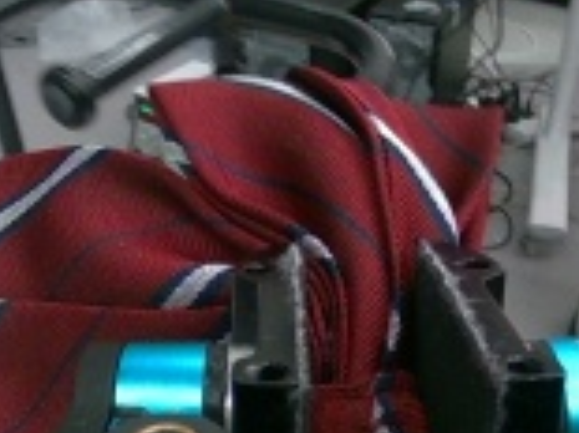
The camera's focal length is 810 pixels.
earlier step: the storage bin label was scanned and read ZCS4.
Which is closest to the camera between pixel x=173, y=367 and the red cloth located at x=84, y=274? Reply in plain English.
Pixel x=173, y=367 is nearer the lens.

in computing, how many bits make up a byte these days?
eight bits

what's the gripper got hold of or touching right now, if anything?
a red striped cloth

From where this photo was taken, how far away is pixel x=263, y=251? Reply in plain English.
I'd estimate 11.4cm.

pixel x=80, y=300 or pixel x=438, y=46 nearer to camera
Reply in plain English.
Looks like pixel x=80, y=300.

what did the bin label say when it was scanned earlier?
the bin label read ZCS4.

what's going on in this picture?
a gripper with black jaws and bright blue parts is at a bunched-up red striped cloth, with cables and other clutter behind it.

